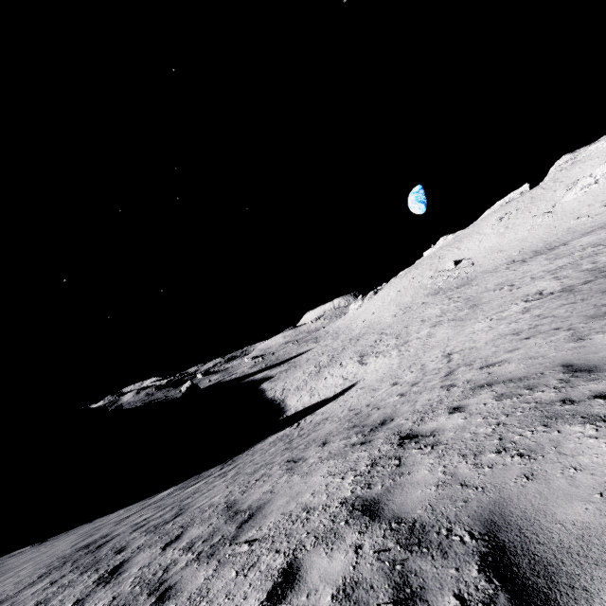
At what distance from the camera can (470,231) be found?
63.9 meters

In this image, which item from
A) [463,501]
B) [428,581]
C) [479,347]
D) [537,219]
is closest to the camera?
[428,581]

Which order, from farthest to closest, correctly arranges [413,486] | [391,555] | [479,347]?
1. [479,347]
2. [413,486]
3. [391,555]

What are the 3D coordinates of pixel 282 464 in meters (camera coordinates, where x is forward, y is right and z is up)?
(8.27, -0.56, -4.41)

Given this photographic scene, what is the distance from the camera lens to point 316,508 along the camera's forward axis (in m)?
4.13

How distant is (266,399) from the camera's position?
43.1m

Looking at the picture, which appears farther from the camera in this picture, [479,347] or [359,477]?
[479,347]

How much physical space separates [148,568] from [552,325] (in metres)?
11.3

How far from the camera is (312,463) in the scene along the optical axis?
22.1 ft

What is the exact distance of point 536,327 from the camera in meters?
10.1

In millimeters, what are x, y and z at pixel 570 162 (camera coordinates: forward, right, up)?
(55938, 49382, 25958)

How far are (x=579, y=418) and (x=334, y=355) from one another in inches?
1770

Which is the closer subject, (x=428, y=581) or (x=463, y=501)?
(x=428, y=581)

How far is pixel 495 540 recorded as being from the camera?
88.4 inches

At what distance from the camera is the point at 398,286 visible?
7075 centimetres

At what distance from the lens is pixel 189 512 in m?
7.45

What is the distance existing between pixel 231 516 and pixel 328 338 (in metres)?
72.0

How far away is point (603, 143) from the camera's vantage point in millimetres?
51219

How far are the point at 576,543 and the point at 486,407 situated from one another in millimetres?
3175

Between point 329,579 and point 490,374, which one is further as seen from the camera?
point 490,374

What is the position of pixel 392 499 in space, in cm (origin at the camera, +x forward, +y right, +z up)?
(338, 100, -219)

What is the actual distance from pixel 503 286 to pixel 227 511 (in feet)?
98.1

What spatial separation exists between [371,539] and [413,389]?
28.1 ft
